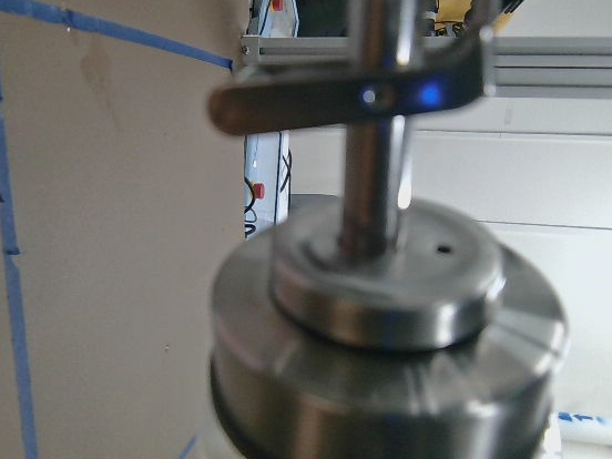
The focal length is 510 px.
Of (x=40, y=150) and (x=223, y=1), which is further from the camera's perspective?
(x=223, y=1)

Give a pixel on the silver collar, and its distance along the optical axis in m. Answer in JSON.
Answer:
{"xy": [389, 356], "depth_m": 0.105}

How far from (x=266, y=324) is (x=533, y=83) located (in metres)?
0.533

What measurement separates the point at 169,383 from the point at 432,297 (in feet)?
1.395

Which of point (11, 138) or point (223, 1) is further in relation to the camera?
point (223, 1)

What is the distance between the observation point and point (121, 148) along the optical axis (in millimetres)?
372

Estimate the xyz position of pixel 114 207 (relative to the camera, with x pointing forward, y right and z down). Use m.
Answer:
(0.369, -0.138, -0.016)

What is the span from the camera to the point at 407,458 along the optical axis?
98mm

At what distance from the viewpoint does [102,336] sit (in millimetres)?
363

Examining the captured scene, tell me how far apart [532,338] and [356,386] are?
0.045 meters

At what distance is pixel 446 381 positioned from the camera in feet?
0.332

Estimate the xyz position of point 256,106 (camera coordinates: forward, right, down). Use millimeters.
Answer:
(107, -10, -26)

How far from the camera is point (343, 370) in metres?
0.102

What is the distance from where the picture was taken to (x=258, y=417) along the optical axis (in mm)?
106

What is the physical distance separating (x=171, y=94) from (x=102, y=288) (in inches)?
7.15

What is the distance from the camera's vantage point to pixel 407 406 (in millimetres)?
97

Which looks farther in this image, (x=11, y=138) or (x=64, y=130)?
(x=64, y=130)

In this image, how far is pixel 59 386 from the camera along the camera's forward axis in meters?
0.319
